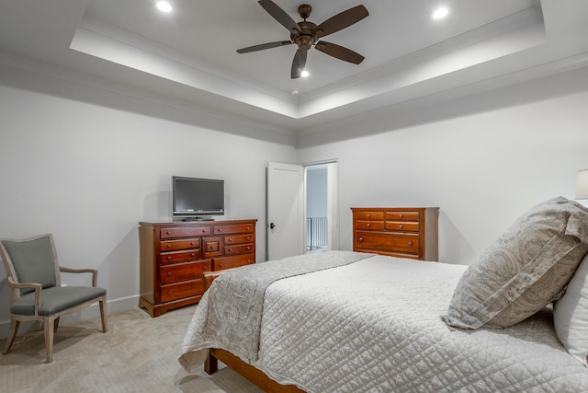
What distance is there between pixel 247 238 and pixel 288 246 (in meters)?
1.29

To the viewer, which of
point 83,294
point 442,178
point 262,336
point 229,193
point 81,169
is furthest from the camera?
point 229,193

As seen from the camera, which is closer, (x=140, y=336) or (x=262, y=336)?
(x=262, y=336)

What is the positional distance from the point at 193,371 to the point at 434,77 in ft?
12.4

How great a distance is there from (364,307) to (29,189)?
11.6ft

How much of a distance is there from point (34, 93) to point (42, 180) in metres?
0.91

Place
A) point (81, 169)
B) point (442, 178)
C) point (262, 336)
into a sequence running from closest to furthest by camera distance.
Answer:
point (262, 336) → point (81, 169) → point (442, 178)

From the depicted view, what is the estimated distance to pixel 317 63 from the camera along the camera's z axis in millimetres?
3787

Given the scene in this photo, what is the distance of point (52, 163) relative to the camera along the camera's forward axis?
10.5ft

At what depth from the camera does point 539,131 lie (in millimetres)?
3316

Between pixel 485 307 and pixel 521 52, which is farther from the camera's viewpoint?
pixel 521 52

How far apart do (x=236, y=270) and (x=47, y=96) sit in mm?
2905

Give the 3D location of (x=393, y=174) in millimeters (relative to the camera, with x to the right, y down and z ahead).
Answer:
(1506, -333, 4512)

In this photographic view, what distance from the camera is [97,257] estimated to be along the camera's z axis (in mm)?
3494

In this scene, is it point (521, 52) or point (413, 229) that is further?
point (413, 229)

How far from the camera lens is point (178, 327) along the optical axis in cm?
311

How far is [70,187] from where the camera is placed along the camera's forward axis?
3.30 m

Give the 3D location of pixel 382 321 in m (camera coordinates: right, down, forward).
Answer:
(0.39, 0.54, 1.30)

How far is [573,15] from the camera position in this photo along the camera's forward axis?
239 centimetres

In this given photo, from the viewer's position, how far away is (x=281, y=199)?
537 cm

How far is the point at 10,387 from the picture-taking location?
6.71 ft

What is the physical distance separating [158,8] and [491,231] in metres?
4.29

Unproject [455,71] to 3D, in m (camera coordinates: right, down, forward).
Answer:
(1.79, -1.39, 3.32)
